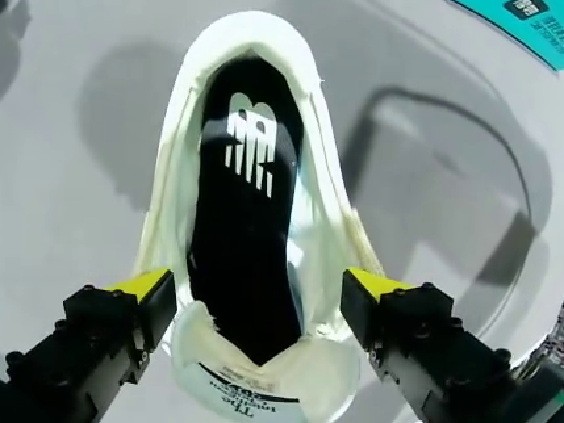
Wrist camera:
I'd like the distance from the camera to the spot at (92, 120).
171 mm
how much deeper in the frame is the spot at (76, 162) than the spot at (417, 326)
107 mm
For the black insole at (246, 187) and the spot at (105, 325), whose distance to the camera is larger?
The black insole at (246, 187)
Can you tell how far the spot at (437, 266) is from the camera?
256 mm
How far does the spot at (38, 74) sit from the black insole at (246, 187)?
215 mm
Quick one: depth of the spot at (38, 74)?
150 mm
Estimate the camera's range to the spot at (53, 29).
144 mm
